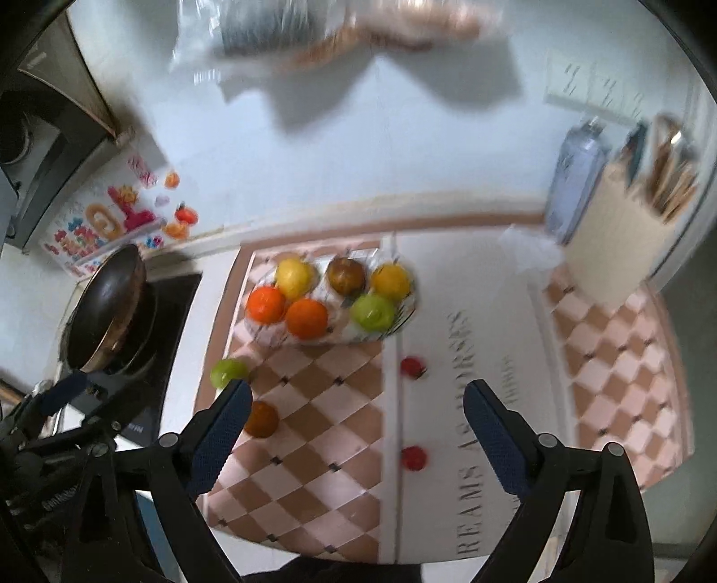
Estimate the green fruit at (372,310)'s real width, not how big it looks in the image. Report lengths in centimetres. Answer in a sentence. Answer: It's about 5.5 centimeters across.
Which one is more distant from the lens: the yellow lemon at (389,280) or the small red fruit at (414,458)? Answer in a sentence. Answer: That's the yellow lemon.
